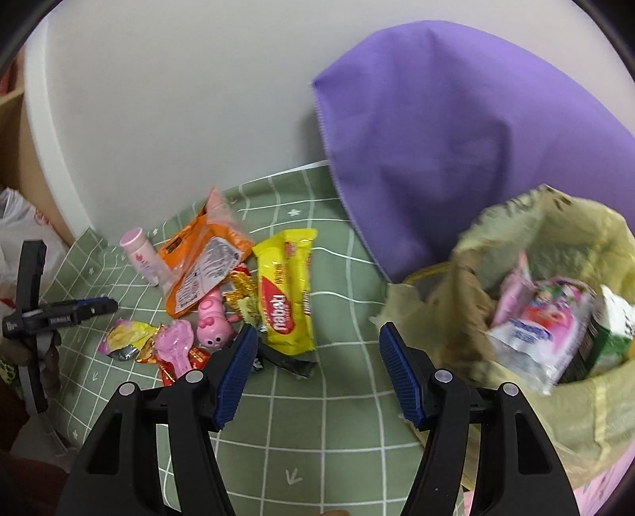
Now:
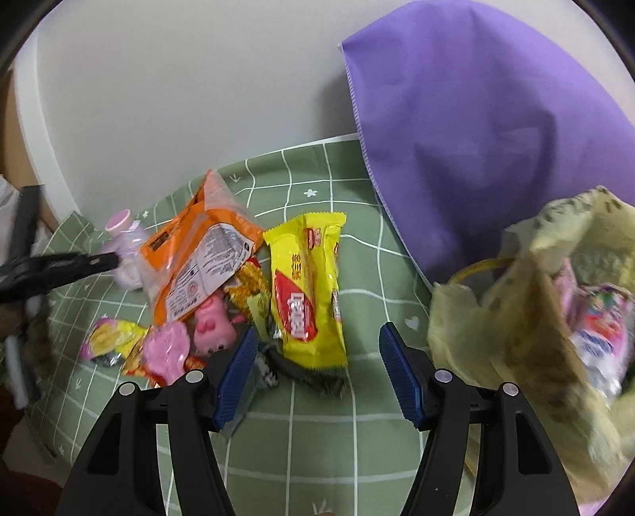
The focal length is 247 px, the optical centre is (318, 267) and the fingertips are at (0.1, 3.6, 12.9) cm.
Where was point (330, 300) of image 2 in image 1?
[301, 300]
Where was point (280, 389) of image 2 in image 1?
[264, 372]
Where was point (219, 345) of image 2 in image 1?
[216, 338]
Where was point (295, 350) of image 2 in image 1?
[277, 340]
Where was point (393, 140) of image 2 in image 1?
[360, 163]
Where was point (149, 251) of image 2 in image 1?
[165, 253]
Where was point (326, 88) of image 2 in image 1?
[308, 116]
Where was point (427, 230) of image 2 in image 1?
[395, 240]
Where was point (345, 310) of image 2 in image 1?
[314, 307]
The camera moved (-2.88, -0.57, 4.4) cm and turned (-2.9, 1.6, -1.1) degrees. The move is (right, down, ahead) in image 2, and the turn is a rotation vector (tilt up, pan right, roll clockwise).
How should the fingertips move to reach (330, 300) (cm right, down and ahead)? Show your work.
Same point in image 1: (301, 300)
Lens distortion: small
With the camera's turn undone = (301, 300) rotated by (2.9, -1.6, 1.1) degrees = (294, 287)
Disparity in x = 294 - 330 = -36 px
Pixels from centre = 294 - 318 = -24 px
Depth = (focal length · move right - pixels from centre · move ahead) / disparity = (247 · (-2.88) - (-24) · 4.4) / (-36) = (-711.36 - (-105.6)) / (-36) = -605.76 / (-36) = 16.8 cm
Right of the camera = (x - centre x) · depth / focal length = (330 - 318) · 16.8 / 247 = 0.8 cm
Down from the camera = (y - centre y) · depth / focal length = (300 - 267) · 16.8 / 247 = 2.2 cm
Offset = (right, down, depth) - fingertips = (0.8, 2.2, 16.8) - (0.1, 3.6, 12.9) = (0.7, -1.4, 3.9) cm
Between the fingers? no
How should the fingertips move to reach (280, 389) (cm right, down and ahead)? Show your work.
Same point in image 1: (264, 372)
Lens distortion: large, but it has little effect on this depth
With the camera's turn undone = (264, 372) rotated by (2.9, -1.6, 1.1) degrees = (256, 357)
Disparity in y = 357 - 389 = -32 px
Pixels from centre = 357 - 267 = 90 px
Depth = (focal length · move down - pixels from centre · move ahead) / disparity = (247 · (-0.57) - 90 · 4.4) / (-32) = (-140.79 - 396) / (-32) = -536.79 / (-32) = 16.8 cm
Right of the camera ≈ -2.9 cm
Down from the camera ≈ 9.3 cm
Offset = (right, down, depth) - fingertips = (-2.9, 9.3, 16.8) - (0.1, 3.6, 12.9) = (-3.0, 5.7, 3.9) cm
Between the fingers? no
